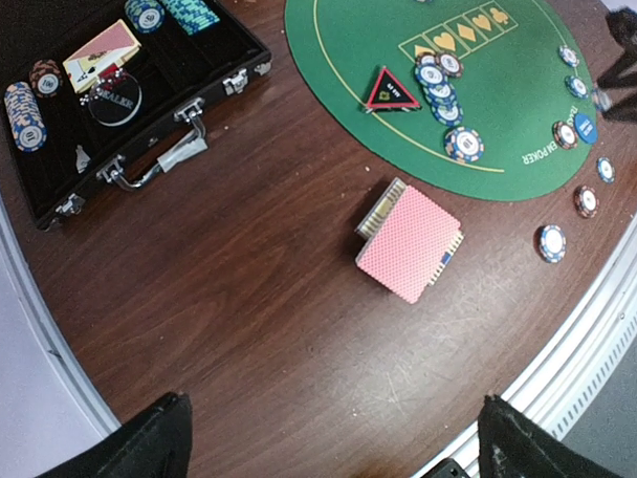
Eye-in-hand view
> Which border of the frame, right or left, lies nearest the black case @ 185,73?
Left
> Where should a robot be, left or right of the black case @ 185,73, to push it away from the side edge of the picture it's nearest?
Left
